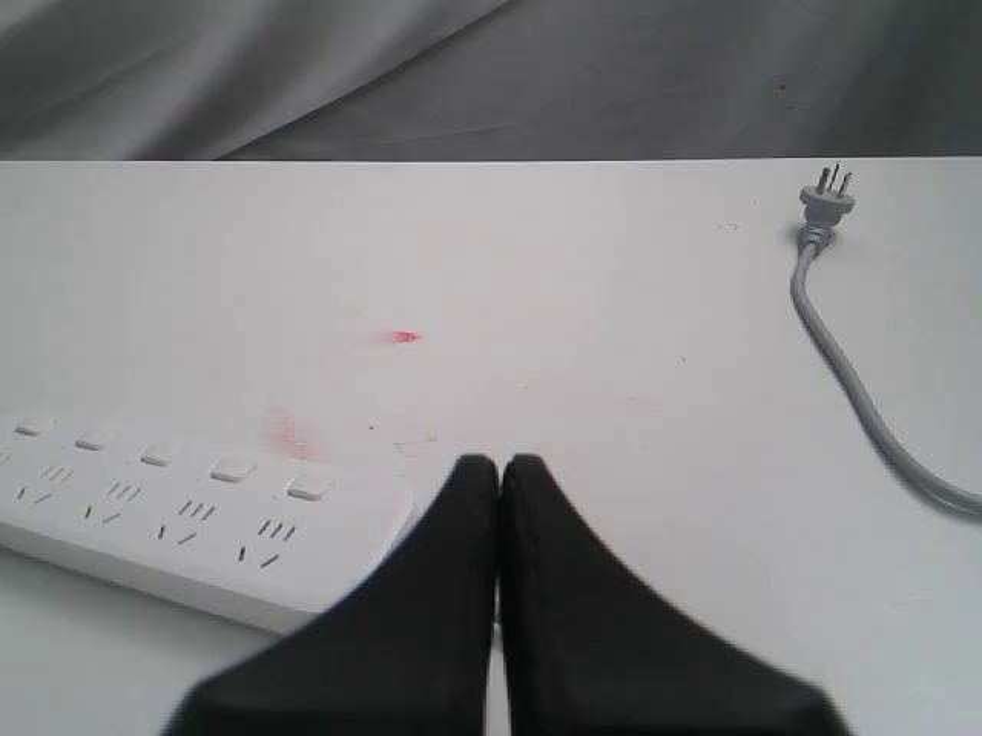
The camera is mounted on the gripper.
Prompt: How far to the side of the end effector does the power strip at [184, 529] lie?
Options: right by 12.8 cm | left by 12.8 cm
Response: left by 12.8 cm

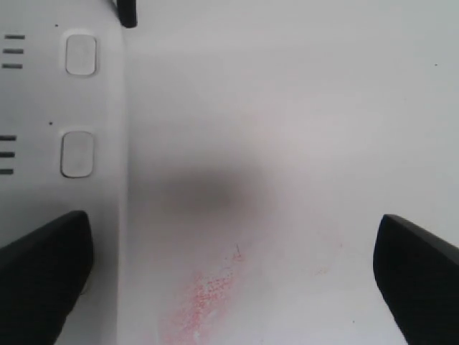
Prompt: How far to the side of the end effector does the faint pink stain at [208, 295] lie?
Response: left by 1.1 cm

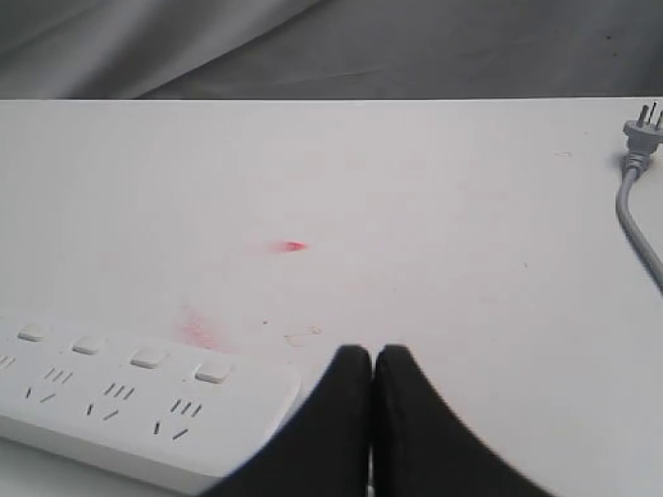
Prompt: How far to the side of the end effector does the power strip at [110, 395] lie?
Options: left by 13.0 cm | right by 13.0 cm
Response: left by 13.0 cm

